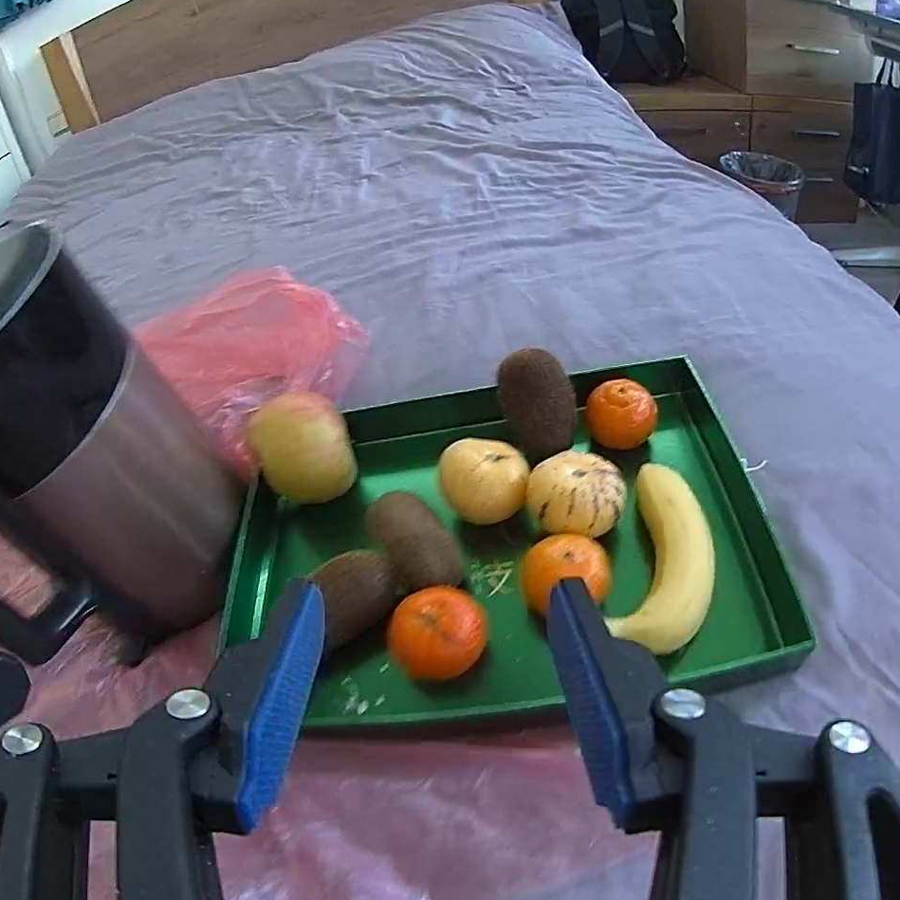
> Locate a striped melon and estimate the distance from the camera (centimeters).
(575, 494), 29.4 centimetres
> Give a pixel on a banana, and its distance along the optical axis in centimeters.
(673, 563), 26.7 centimetres
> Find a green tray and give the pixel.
(545, 712)
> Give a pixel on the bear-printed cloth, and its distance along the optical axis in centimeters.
I'd need a view that shows the bear-printed cloth, and this one doesn't.
